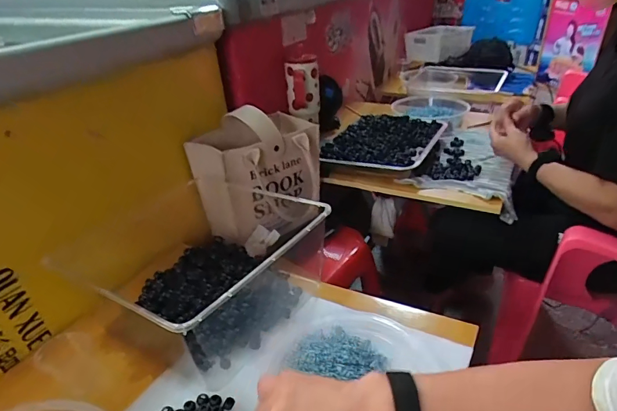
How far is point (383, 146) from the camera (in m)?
1.029
